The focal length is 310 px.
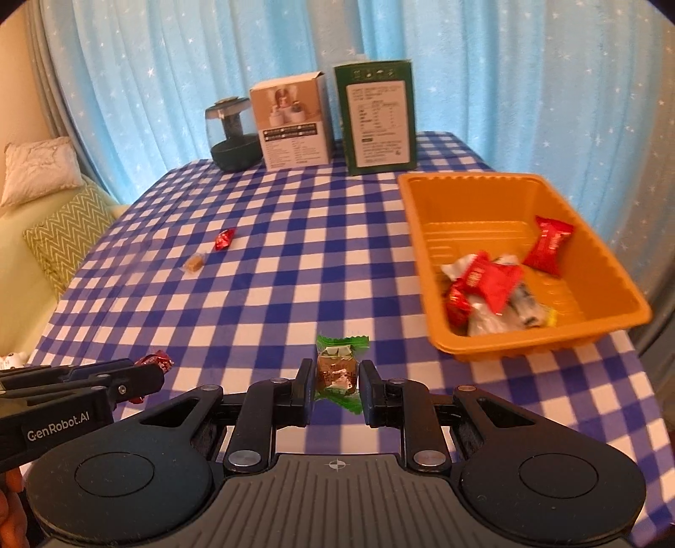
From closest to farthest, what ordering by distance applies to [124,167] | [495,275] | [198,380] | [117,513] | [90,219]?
1. [117,513]
2. [495,275]
3. [198,380]
4. [90,219]
5. [124,167]

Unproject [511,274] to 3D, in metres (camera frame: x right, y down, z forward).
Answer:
(0.145, -0.014, 0.234)

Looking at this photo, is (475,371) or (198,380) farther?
(198,380)

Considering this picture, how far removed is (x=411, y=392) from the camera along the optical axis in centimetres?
8.7

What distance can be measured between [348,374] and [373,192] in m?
0.396

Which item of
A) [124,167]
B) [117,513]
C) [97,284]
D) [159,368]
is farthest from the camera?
[124,167]

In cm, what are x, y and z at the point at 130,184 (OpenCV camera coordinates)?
(-95.3, -49.8, 116.9)

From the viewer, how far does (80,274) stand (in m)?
0.443

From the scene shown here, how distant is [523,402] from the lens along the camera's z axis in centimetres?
21.3

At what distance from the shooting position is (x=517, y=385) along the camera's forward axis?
22.5 centimetres

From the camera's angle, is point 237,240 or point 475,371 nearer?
point 475,371

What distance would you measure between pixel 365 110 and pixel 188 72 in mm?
725

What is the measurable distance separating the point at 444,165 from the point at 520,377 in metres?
0.435

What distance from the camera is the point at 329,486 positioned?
49 mm

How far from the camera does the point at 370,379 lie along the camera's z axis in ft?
0.351

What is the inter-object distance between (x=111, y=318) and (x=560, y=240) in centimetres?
56.9

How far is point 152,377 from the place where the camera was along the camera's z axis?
0.517 ft

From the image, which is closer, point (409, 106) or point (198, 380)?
point (198, 380)

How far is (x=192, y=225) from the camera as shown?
484mm

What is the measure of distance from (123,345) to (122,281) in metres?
0.145

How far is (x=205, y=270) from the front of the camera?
39.6cm

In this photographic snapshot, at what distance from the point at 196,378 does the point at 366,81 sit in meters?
0.473

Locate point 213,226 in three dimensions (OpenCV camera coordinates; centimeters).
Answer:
(-19.7, -10.4, 47.1)
